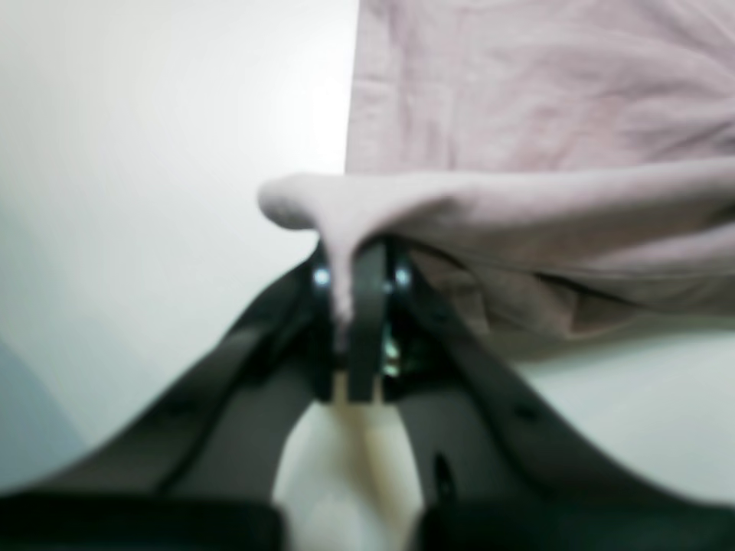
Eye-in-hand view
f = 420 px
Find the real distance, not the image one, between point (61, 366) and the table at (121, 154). 11.6 cm
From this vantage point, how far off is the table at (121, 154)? 21.4 cm
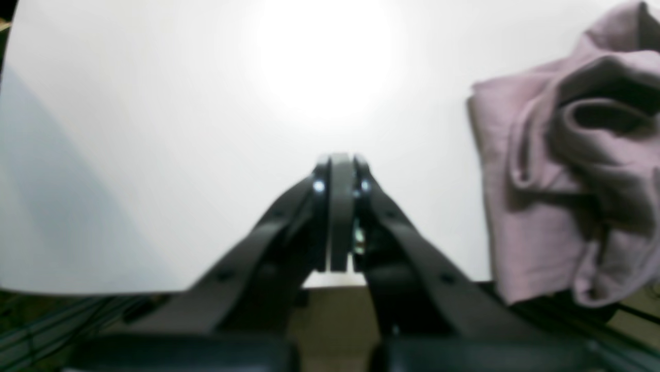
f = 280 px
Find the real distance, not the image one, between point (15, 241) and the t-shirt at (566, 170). 40.3 cm
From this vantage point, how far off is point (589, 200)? 19.3 cm
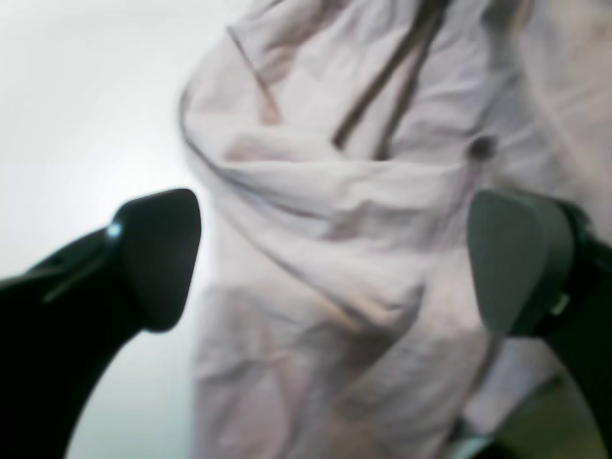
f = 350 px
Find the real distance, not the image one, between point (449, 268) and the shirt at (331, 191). 8.2 cm
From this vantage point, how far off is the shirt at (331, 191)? 20.3 cm
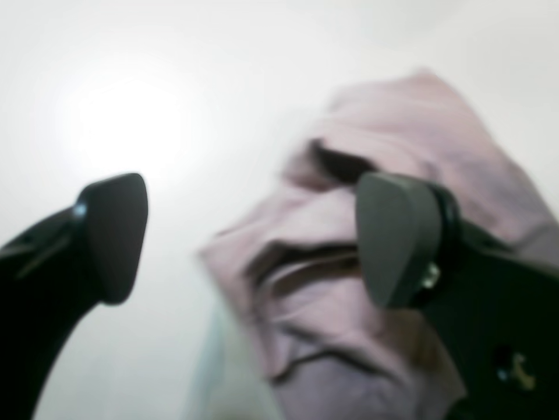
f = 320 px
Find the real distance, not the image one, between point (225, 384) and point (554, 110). 29.8 cm
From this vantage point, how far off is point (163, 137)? 20.1 cm
